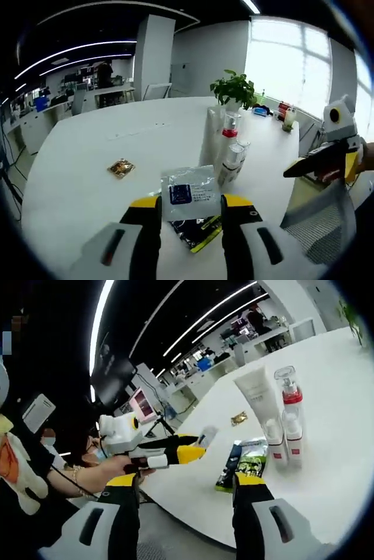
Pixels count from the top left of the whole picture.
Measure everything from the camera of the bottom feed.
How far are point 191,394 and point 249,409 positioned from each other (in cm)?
371.0

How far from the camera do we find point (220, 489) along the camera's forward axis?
0.860 feet

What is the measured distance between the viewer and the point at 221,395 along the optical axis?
78.2 centimetres

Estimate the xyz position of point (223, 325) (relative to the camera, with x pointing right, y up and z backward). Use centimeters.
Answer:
(168.4, 432.9, -451.9)

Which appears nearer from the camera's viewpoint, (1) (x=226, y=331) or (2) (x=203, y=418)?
(2) (x=203, y=418)

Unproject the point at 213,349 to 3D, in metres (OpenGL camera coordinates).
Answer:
(1.207, 3.236, -5.174)

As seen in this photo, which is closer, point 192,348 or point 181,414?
point 181,414

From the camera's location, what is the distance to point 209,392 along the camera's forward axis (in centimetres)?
106.4

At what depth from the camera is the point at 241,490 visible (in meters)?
0.078

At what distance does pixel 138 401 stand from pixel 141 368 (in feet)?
14.610

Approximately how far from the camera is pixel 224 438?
428 millimetres

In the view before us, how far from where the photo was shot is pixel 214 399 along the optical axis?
82.8 cm

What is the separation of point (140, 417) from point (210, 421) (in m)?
0.646

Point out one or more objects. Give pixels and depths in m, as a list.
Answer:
- tall white tube (259, 403): 0.198 m
- red collar (291, 396): 0.150 m

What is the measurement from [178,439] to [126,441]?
111 mm

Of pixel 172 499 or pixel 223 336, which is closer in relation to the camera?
pixel 172 499

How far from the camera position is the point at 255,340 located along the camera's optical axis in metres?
2.090

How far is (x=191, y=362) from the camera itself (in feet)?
17.664
